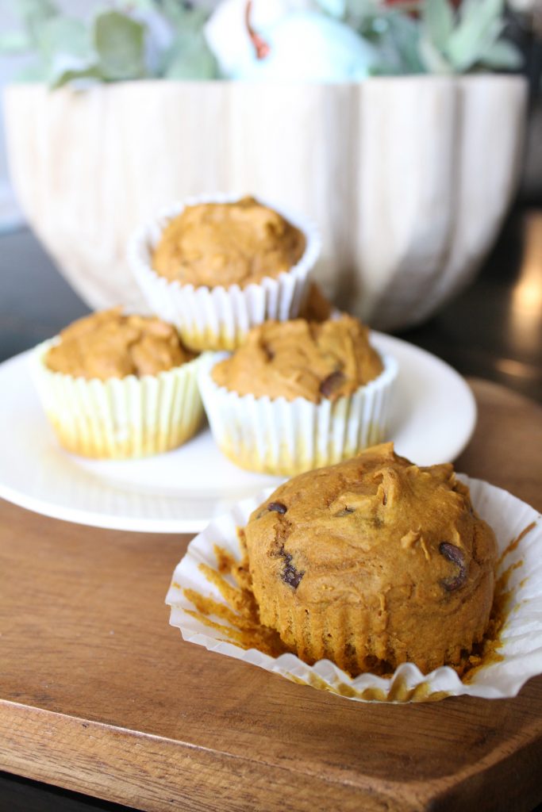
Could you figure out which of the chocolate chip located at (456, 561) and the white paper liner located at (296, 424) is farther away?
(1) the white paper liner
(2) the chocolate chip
1
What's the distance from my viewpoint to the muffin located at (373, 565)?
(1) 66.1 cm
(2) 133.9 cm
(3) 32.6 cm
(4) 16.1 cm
3
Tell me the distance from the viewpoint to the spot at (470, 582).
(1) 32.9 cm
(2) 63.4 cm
1
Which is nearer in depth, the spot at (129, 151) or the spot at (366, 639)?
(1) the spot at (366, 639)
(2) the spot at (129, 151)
1
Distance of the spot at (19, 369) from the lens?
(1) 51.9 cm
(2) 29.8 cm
1
